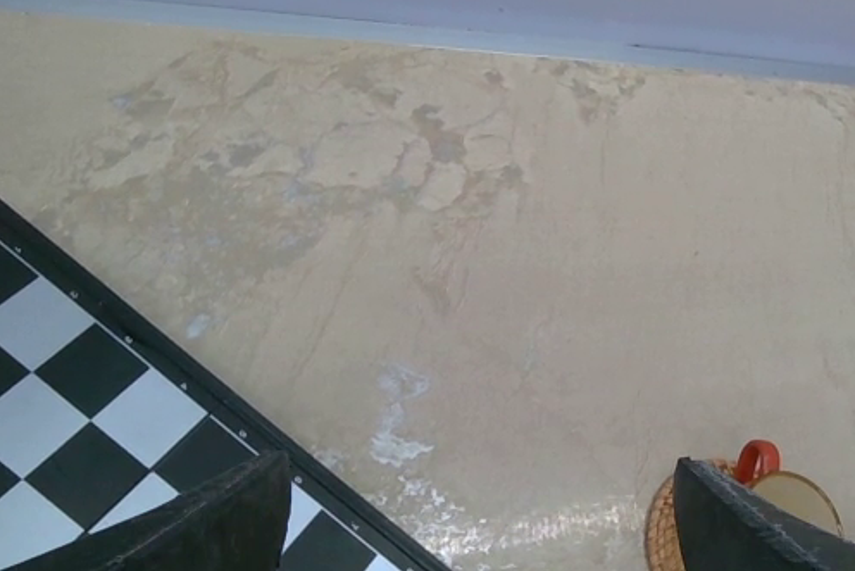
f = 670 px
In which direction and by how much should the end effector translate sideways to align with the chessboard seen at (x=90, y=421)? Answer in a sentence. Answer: The lateral move that lines the hand up with the chessboard seen at (x=90, y=421) is 189 millimeters to the left.
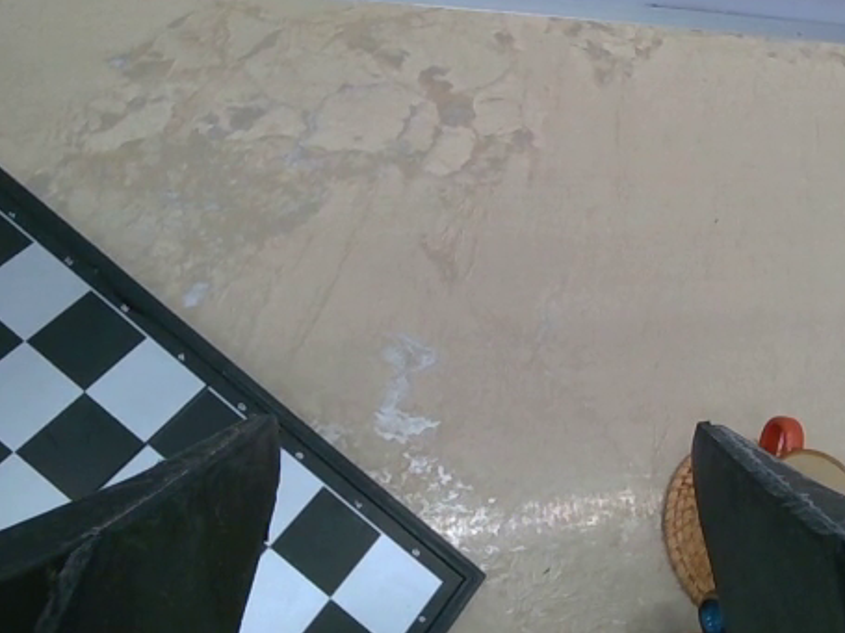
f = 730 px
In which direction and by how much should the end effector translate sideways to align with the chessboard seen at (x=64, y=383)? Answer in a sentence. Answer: The lateral move that lines the hand up with the chessboard seen at (x=64, y=383) is 195 millimeters to the left.
